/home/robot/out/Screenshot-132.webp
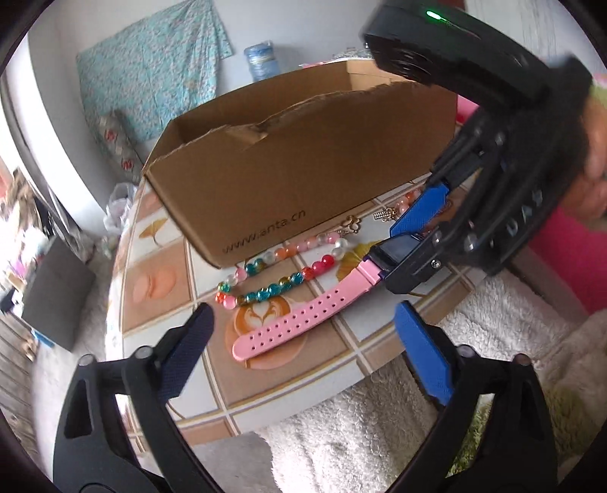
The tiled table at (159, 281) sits 195 millimeters from the camera.
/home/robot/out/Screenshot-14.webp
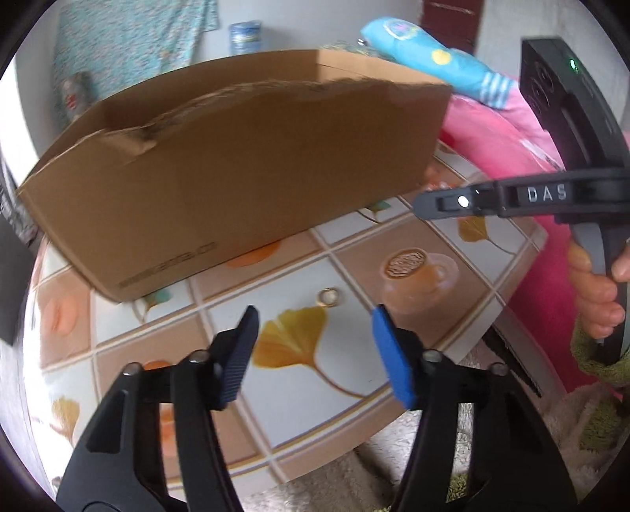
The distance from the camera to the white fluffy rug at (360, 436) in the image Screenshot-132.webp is 115 millimeters.
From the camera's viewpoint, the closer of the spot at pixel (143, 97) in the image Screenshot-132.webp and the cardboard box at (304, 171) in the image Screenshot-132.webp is the cardboard box at (304, 171) in the image Screenshot-132.webp.
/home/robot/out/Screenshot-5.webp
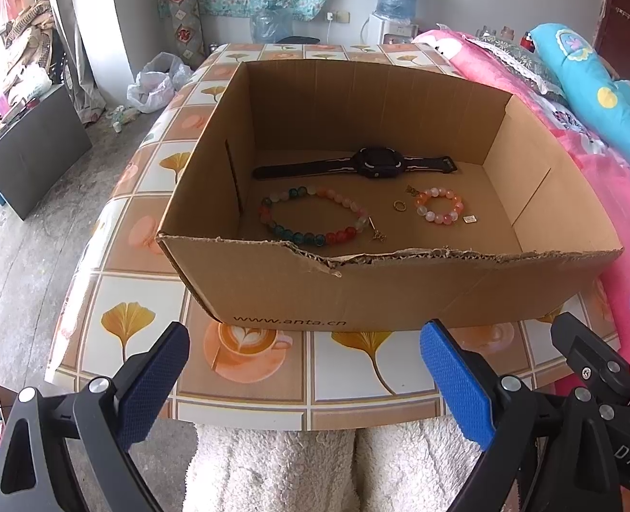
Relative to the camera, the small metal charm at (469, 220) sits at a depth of 277 millimeters.
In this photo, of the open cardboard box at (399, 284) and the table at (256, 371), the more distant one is the table.
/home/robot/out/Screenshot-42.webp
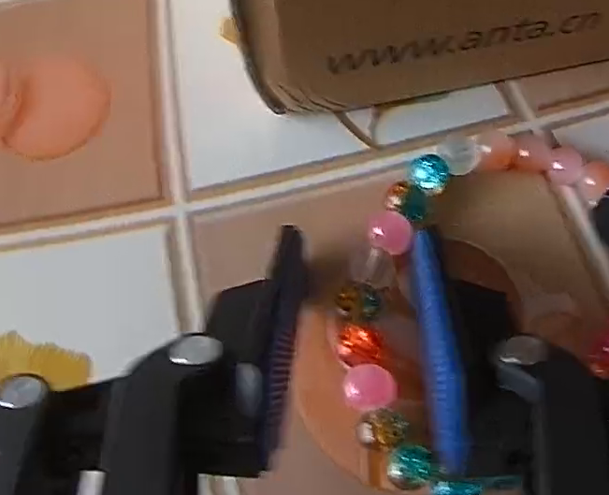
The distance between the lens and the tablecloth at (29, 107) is 159 millimeters.
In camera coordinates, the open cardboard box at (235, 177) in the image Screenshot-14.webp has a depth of 118 millimeters.
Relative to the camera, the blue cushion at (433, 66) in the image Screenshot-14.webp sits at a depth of 476 millimeters.
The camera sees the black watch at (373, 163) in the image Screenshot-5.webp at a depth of 295 millimeters.
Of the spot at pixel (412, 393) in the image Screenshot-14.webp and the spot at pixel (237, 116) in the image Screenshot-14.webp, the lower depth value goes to the spot at pixel (412, 393) in the image Screenshot-14.webp.
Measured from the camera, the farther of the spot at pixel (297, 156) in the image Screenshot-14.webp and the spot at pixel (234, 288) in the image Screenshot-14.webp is the spot at pixel (234, 288) in the image Screenshot-14.webp.
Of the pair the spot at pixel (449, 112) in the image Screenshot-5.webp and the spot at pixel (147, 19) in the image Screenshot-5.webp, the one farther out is the spot at pixel (147, 19) in the image Screenshot-5.webp.
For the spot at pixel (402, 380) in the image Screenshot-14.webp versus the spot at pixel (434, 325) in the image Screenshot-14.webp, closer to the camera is the spot at pixel (402, 380) in the image Screenshot-14.webp.
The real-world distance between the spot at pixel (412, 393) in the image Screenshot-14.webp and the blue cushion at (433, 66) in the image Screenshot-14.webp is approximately 762 millimeters.
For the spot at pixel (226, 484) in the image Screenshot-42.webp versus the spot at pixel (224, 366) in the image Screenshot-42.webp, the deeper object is the spot at pixel (226, 484) in the image Screenshot-42.webp.
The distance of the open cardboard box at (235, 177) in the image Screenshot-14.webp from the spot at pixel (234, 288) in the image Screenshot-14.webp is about 72 millimeters.
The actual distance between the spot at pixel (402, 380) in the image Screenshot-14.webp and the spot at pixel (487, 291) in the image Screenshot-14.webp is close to 136 millimeters.
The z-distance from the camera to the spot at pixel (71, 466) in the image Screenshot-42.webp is 79 millimeters.
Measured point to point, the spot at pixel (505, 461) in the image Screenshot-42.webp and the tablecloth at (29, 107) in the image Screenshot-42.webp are 157 millimeters apart.
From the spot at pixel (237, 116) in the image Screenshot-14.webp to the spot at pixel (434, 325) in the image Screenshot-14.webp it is 162 millimeters.
